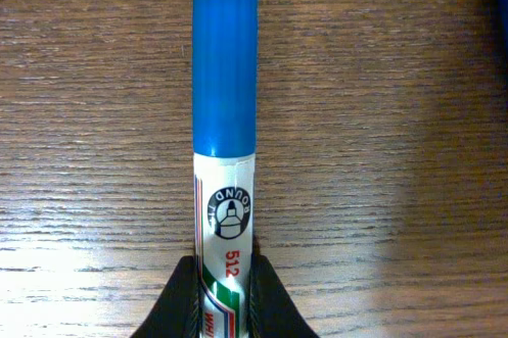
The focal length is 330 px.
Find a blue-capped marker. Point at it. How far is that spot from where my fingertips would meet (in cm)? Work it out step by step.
Where the fingertips would meet: at (225, 272), depth ≈ 9.5 cm
Blue-capped marker: at (224, 43), depth ≈ 6.9 cm
Forward = object depth - fingertip depth = 6.9 - 9.5 = -2.6 cm
Right of the fingertips ≈ 0.0 cm
Down from the fingertips ≈ -5.7 cm
Total distance = sqrt(forward^2 + right^2 + down^2) = sqrt((-2.6)^2 + 0.0^2 + (-5.7)^2) = 6.3 cm
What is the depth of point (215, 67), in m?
0.071
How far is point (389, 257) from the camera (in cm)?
9.8
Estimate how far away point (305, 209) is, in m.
0.095
